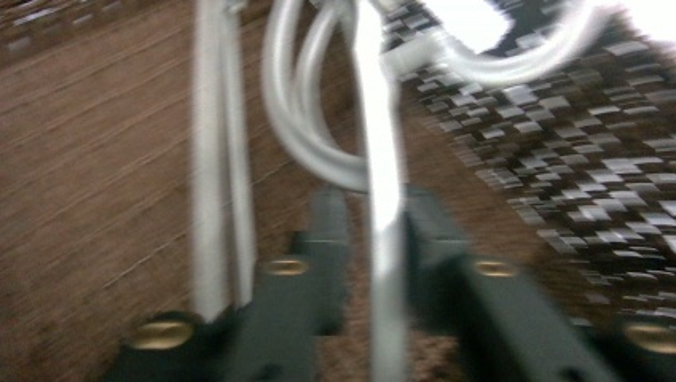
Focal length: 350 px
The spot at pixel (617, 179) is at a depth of 6.4 in.
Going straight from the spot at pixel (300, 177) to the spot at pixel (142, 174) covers 3.7 in.
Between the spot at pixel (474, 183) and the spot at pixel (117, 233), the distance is 8.5 in.
